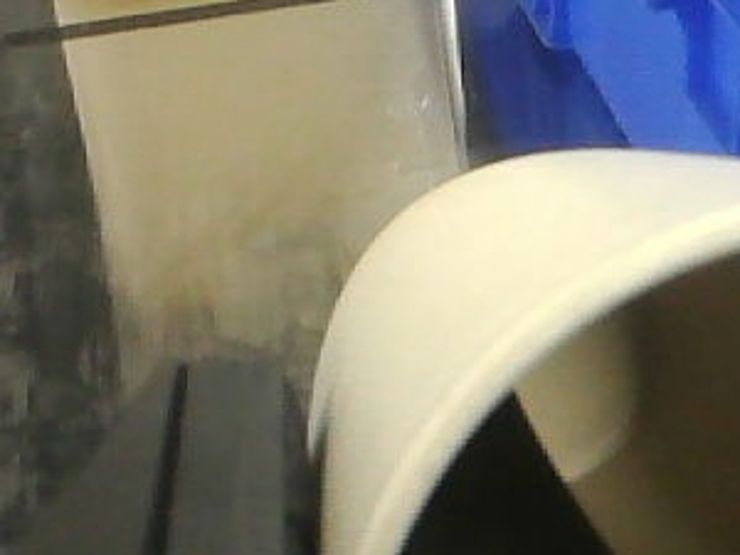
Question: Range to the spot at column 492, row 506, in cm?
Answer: 10 cm or so.

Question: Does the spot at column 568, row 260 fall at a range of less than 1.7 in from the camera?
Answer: No.

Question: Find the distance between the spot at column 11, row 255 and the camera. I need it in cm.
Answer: 52 cm or so.

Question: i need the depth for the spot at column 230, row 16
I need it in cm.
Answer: Roughly 64 cm.

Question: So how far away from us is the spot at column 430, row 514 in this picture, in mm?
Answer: Close to 95 mm.

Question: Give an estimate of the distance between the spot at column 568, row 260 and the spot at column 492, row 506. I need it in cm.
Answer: The distance is about 2 cm.

